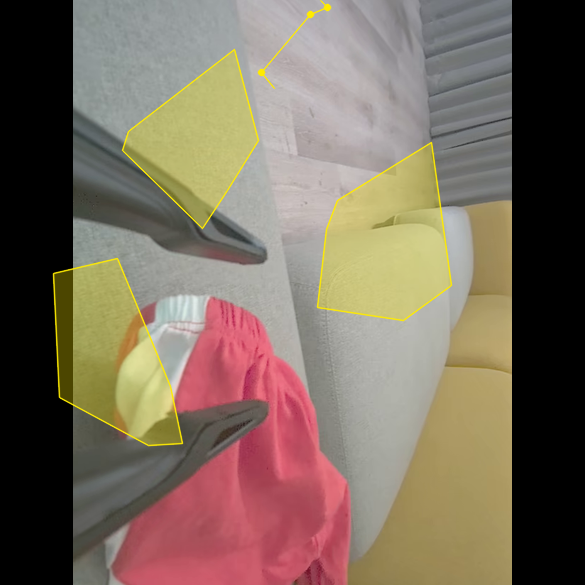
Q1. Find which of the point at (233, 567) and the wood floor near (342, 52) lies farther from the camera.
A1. The wood floor near (342, 52).

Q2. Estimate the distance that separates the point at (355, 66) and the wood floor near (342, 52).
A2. 0.146 m.

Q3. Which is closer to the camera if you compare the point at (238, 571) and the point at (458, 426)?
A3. The point at (238, 571).

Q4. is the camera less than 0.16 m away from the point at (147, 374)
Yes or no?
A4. Yes.

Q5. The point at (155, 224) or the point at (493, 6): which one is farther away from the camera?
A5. The point at (493, 6).

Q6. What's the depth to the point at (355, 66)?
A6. 1.595 m.

